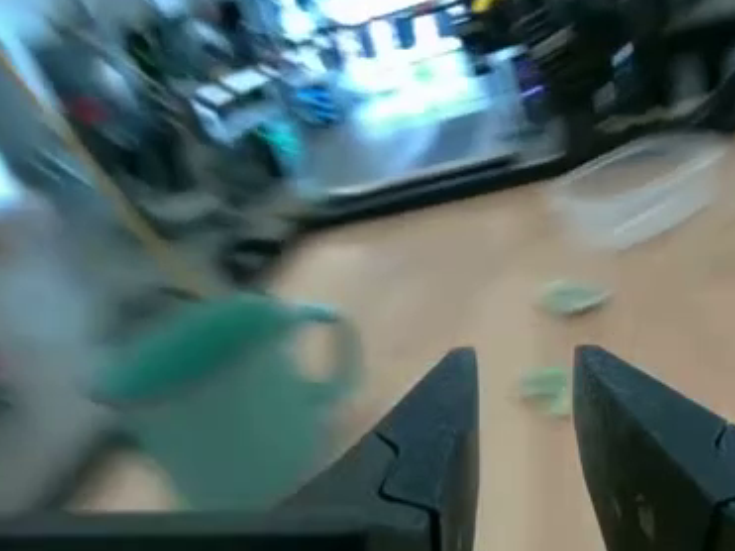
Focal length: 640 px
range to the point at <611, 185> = 0.59 metres
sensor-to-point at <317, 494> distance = 0.06 metres
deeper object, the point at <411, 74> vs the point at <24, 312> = the point at <411, 74>
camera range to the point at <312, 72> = 4.41 metres
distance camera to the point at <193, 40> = 4.26 metres
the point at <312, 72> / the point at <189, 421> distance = 4.32 metres
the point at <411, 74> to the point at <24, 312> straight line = 2.65 metres
